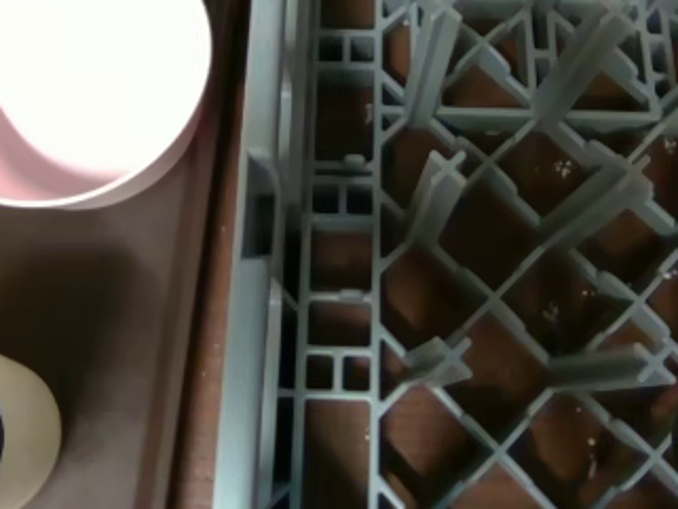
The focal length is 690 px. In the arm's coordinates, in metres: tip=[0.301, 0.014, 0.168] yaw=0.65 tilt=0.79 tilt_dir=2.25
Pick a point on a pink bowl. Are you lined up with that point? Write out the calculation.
Pink bowl: at (60, 55)
Where the gripper would land if lowered vertically: (334, 435)
Offset right in the picture ~ -0.120 m
Offset up in the picture ~ 0.154 m
Picture right, in the arm's axes = (cos(yaw), sin(yaw)) = (cos(0.65), sin(0.65)) = (0.796, 0.605)
Picture up, in the arm's axes = (-sin(yaw), cos(yaw)) = (-0.605, 0.796)
Move = offset right * picture right + offset up * picture up = -0.120 * (0.796, 0.605) + 0.154 * (-0.605, 0.796) = (-0.189, 0.050) m
Goal = tip + move = (0.301, 0.014) + (-0.189, 0.050) = (0.112, 0.064) m
Length of the move = sqrt((-0.189)**2 + 0.050**2) = 0.196 m
Lined up (within 0.02 m)? 0.196 >= 0.02, so no
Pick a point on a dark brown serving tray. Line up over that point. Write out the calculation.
Dark brown serving tray: at (64, 288)
Where the gripper would land if lowered vertically: (334, 435)
Offset right in the picture ~ -0.108 m
Offset up in the picture ~ 0.055 m
Picture right, in the arm's axes = (cos(yaw), sin(yaw)) = (cos(0.65), sin(0.65)) = (0.796, 0.605)
Picture up, in the arm's axes = (-sin(yaw), cos(yaw)) = (-0.605, 0.796)
Move = offset right * picture right + offset up * picture up = -0.108 * (0.796, 0.605) + 0.055 * (-0.605, 0.796) = (-0.119, -0.022) m
Goal = tip + move = (0.301, 0.014) + (-0.119, -0.022) = (0.182, -0.008) m
Length of the move = sqrt((-0.119)**2 + (-0.022)**2) = 0.121 m
Already lined up (within 0.02 m)? 0.121 >= 0.02, so no
